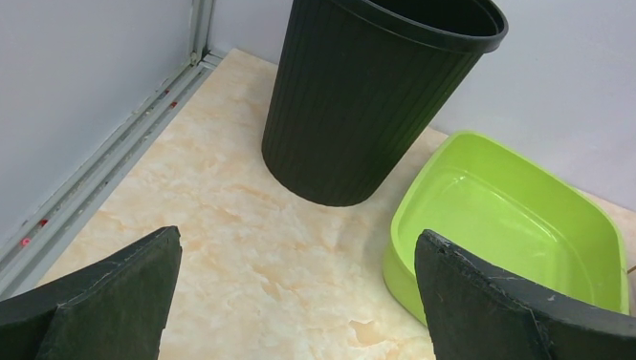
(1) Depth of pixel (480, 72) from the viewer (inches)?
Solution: 28.2 inches or so.
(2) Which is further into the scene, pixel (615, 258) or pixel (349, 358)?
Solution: Probably pixel (615, 258).
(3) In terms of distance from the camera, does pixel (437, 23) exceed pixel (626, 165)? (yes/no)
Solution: No.
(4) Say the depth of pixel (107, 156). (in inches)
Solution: Roughly 21.8 inches.
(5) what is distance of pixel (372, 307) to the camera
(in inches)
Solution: Somewhere near 18.7 inches.
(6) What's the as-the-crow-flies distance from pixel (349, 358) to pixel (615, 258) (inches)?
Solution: I'd say 15.7 inches.
